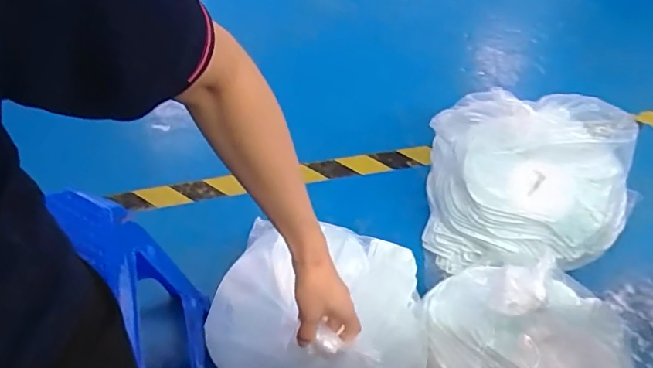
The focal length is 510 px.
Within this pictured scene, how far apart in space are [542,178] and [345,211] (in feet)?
1.412

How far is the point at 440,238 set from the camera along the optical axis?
1053mm

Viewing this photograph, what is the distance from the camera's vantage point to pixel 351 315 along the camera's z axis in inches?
22.21

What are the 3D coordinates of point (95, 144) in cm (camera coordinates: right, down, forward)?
(-53.2, -9.0, 118.2)

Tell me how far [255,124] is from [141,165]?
33.71 inches

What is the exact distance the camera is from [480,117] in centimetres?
94.9

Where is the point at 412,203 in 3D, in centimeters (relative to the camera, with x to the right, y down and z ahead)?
(19.0, 4.3, 114.1)

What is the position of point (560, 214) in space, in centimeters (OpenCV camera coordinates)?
(41.7, 5.4, 91.8)

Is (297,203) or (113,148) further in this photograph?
(113,148)

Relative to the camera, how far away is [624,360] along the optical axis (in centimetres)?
81.0

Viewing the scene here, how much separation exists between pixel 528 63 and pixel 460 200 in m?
0.626

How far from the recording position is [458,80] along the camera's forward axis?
4.690 feet

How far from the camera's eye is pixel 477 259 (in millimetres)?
1022

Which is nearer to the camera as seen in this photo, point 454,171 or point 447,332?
point 447,332

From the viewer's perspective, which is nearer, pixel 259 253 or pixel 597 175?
pixel 259 253

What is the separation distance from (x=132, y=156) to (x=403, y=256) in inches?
26.88

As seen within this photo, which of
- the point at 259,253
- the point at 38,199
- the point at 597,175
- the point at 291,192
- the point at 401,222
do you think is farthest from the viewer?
the point at 401,222

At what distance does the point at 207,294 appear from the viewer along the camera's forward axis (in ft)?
3.218

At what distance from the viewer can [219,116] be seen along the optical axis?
424mm

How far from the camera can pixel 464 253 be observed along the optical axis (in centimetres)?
103.6

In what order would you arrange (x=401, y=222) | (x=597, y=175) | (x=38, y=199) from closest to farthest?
(x=38, y=199)
(x=597, y=175)
(x=401, y=222)

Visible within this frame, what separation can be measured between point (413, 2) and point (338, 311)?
51.77 inches

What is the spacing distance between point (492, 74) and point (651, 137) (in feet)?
1.347
